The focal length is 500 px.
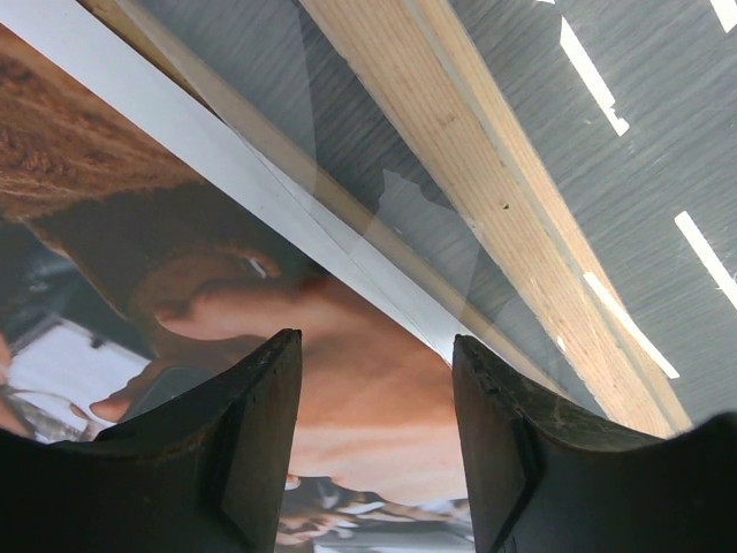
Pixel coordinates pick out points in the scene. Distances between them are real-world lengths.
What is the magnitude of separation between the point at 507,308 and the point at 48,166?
0.445 ft

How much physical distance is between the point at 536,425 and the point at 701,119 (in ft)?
0.29

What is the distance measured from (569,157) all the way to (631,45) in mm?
28

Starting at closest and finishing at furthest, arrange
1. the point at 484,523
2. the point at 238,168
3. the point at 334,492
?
the point at 484,523 → the point at 238,168 → the point at 334,492

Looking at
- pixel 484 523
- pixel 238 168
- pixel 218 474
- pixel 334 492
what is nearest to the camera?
pixel 218 474

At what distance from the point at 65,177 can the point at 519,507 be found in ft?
0.44

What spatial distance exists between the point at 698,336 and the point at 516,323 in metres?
0.06

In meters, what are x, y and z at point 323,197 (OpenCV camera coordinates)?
(-0.012, -0.021, 0.131)

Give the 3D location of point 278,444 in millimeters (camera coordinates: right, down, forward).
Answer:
(-21, 39, 115)

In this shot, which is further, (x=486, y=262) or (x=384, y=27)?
(x=486, y=262)

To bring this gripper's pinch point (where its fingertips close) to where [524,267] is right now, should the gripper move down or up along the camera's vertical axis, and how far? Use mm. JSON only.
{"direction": "up", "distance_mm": 21}

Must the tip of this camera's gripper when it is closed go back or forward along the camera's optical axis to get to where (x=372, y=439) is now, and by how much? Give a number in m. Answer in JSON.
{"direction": "forward", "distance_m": 0.057}

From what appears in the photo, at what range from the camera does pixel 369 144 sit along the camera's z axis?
126mm

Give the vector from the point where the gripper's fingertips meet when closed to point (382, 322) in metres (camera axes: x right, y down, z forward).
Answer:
(0.003, -0.004, 0.010)

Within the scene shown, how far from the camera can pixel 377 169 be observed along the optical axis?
131 millimetres

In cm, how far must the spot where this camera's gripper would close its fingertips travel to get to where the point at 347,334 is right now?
1.8

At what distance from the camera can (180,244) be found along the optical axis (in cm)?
14.6

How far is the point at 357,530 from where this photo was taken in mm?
263

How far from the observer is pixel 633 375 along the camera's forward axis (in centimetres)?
16.8

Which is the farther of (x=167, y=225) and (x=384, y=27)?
(x=167, y=225)

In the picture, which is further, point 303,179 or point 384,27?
point 303,179

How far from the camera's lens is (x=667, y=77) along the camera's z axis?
0.11 m

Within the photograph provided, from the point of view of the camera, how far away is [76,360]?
186 mm

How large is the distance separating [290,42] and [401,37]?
0.084 ft

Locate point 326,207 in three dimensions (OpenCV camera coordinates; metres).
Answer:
(-0.011, -0.018, 0.133)

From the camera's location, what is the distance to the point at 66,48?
4.35 inches

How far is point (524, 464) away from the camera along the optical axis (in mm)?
71
